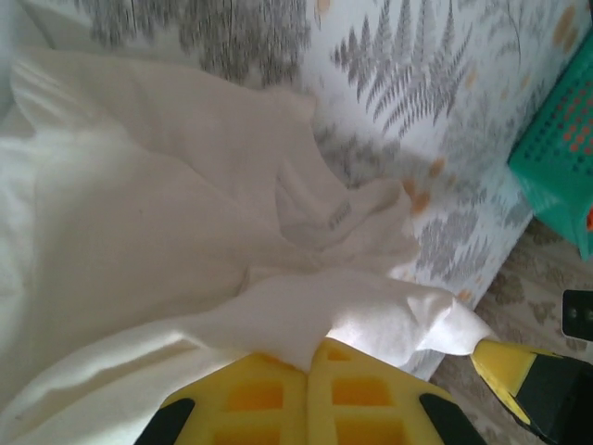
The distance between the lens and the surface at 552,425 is 9.9in.
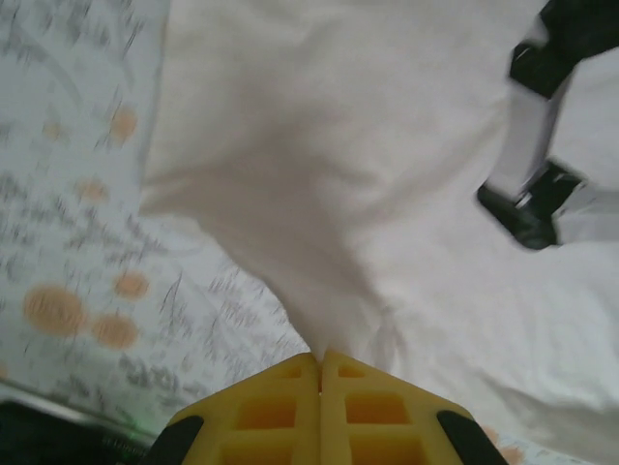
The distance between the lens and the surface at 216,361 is 11.1in.
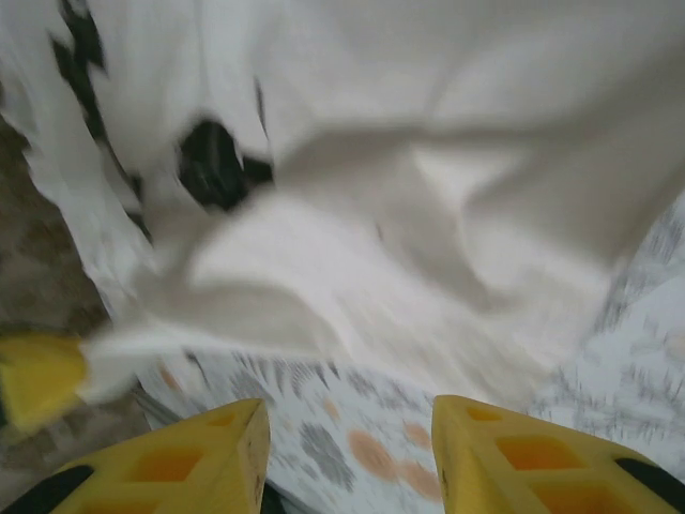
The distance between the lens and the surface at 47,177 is 21.0in.
